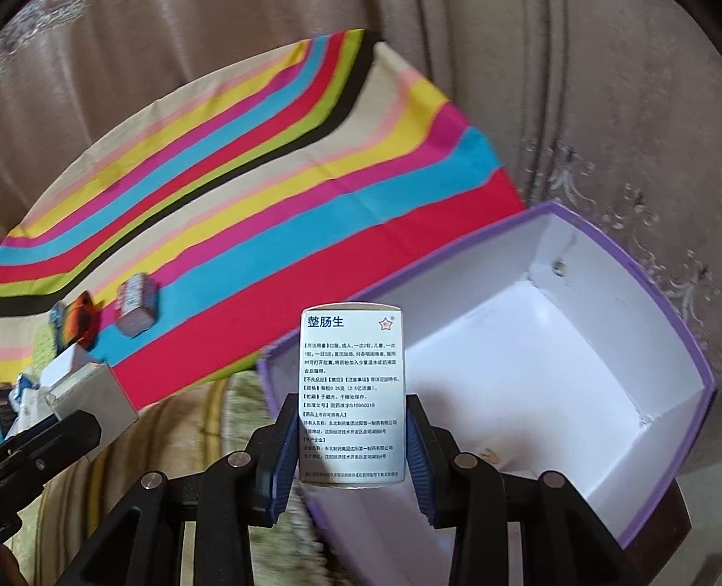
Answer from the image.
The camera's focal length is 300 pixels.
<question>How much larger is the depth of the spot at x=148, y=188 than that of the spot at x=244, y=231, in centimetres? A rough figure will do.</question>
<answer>16 centimeters</answer>
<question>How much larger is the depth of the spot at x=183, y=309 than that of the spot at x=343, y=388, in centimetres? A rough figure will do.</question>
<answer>15 centimeters</answer>
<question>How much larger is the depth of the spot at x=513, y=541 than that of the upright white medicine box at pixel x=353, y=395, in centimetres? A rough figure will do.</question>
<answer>7 centimeters</answer>
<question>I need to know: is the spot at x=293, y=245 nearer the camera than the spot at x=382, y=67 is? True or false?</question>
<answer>true</answer>
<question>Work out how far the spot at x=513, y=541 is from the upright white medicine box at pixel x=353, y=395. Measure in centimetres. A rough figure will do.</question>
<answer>23 centimeters</answer>
